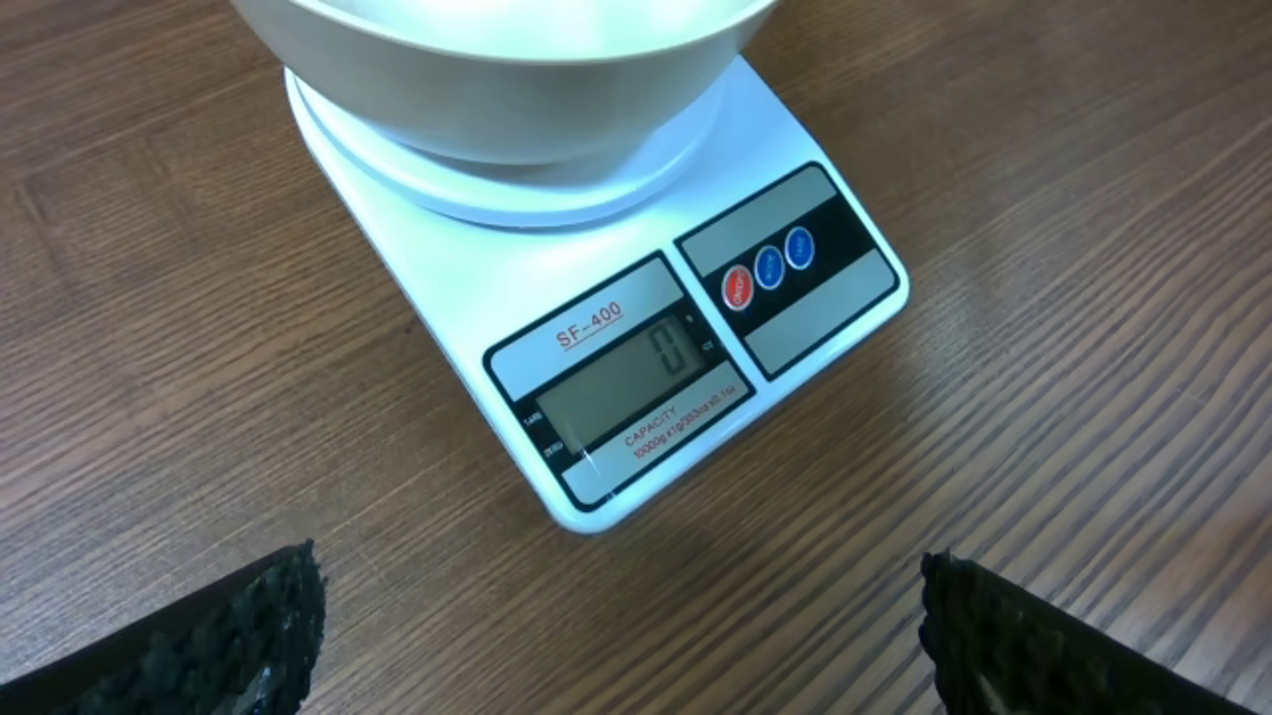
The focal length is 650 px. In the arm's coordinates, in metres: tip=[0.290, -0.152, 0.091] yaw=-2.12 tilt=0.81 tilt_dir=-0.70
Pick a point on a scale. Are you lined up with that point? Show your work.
Scale: at (595, 340)
Spot straight below the gripper: (576, 588)
Offset right in the image ≈ 0.001 m
Offset up in the image ≈ 0.072 m
Image right, in the arm's axes = (cos(yaw), sin(yaw)) = (cos(-2.12), sin(-2.12)) = (-0.522, -0.853)
Image up, in the arm's axes = (-sin(yaw), cos(yaw)) = (0.853, -0.522)
Move = offset right · image right + offset up · image up = 0.001 · (-0.522, -0.853) + 0.072 · (0.853, -0.522) = (0.061, -0.038) m
New position = tip + move = (0.290, -0.152) + (0.061, -0.038) = (0.351, -0.190) m
Length of the move = √(0.061² + (-0.038)²) = 0.072 m
Lined up (within 0.02 m)? 0.072 ≥ 0.02, so no
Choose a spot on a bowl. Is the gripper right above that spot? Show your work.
Bowl: at (497, 80)
Spot straight below the gripper: (576, 588)
Offset right in the image ≈ -0.028 m
Offset up in the image ≈ 0.095 m
Image right, in the arm's axes = (cos(yaw), sin(yaw)) = (cos(-2.12), sin(-2.12)) = (-0.522, -0.853)
Image up, in the arm's axes = (-sin(yaw), cos(yaw)) = (0.853, -0.522)
Move = offset right · image right + offset up · image up = -0.028 · (-0.522, -0.853) + 0.095 · (0.853, -0.522) = (0.096, -0.026) m
New position = tip + move = (0.290, -0.152) + (0.096, -0.026) = (0.386, -0.178) m
Length of the move = √(0.096² + (-0.026)²) = 0.099 m
Lined up (within 0.02 m)? 0.099 ≥ 0.02, so no
